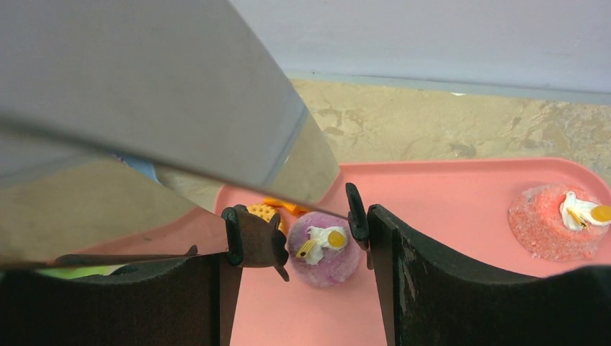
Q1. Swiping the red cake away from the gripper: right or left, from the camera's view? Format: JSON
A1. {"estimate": "right"}

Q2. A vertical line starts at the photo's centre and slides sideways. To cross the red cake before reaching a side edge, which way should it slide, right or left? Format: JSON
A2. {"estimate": "right"}

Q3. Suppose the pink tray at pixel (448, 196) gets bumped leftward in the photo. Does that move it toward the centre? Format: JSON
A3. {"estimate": "yes"}

